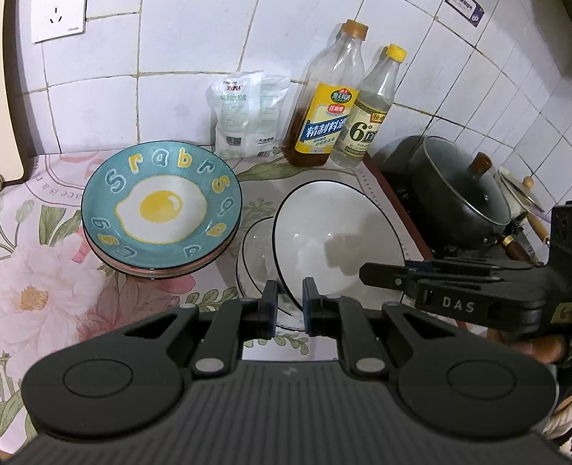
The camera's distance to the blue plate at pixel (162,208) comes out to 315 mm.
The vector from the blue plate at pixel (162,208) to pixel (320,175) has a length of 275 mm.
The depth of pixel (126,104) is 331 mm.
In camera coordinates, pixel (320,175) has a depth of 475 mm.
